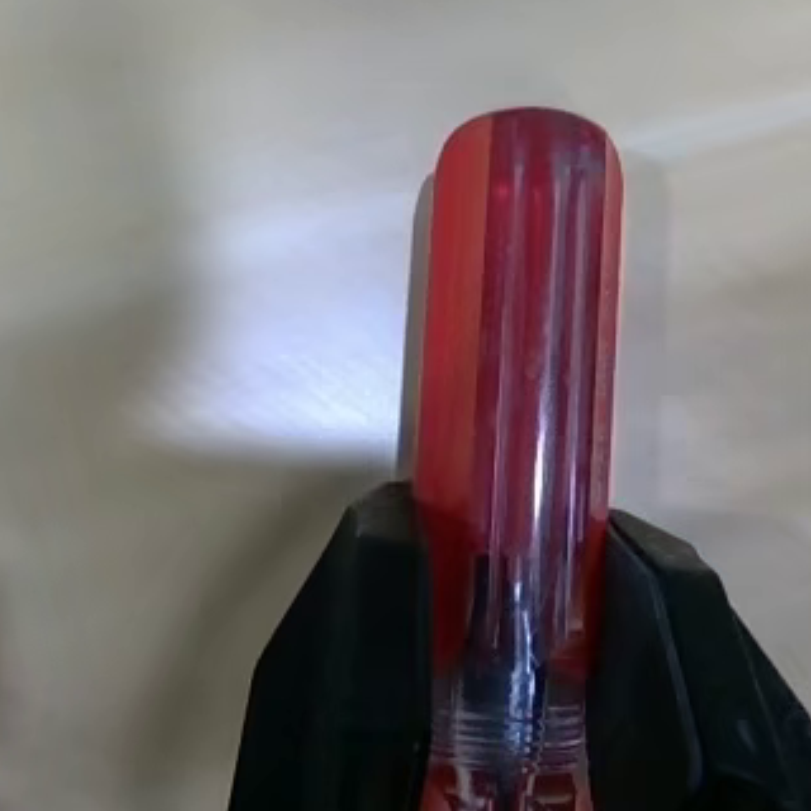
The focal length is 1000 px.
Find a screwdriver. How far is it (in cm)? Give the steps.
Position in the image: (515, 373)
Edge pixels: (407, 476), (610, 486)
Size in the image = √((610 − 407)² + (486 − 476)²) = 203 px
Real size ≈ 2.3 cm
Distance from the camera = focal length × real size / size in the image = 1000 × 2.3 / 203 = 11.3 cm
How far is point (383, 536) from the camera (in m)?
0.101
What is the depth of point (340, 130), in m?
0.131
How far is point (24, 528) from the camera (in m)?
0.124
